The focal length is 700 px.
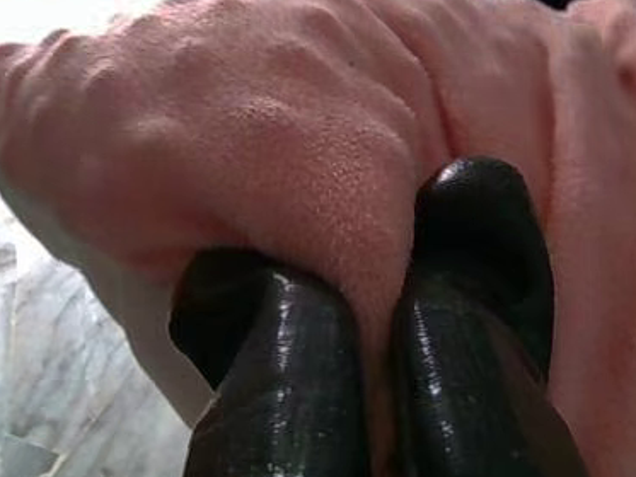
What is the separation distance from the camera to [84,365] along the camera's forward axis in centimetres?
112.0

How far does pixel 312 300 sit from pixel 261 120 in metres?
0.03

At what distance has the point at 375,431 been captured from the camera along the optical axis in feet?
0.23

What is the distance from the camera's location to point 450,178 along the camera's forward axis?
0.09 metres

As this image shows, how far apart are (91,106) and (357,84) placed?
0.04 metres

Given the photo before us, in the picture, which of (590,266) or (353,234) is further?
(590,266)

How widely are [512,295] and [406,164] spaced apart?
0.073 feet

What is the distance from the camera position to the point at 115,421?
1.04 m

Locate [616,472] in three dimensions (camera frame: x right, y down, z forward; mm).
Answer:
(38, 30, 88)

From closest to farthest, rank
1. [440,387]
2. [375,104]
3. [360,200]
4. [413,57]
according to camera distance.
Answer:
[440,387] < [360,200] < [375,104] < [413,57]

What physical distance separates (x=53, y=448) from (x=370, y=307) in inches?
41.58

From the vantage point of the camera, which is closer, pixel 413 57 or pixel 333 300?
pixel 333 300

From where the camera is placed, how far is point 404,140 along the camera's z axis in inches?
3.94

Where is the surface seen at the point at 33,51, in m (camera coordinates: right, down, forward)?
(-0.061, -0.040, 0.148)

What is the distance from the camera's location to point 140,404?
1.06m

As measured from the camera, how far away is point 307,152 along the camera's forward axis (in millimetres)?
89

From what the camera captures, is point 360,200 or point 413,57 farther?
point 413,57

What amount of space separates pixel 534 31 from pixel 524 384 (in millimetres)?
124

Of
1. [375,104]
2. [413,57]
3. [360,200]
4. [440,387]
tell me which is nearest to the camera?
[440,387]

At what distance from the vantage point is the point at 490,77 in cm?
13.5

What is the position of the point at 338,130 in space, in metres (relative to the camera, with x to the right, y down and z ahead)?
(0.003, -0.015, 0.093)

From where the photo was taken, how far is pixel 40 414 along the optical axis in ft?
3.45
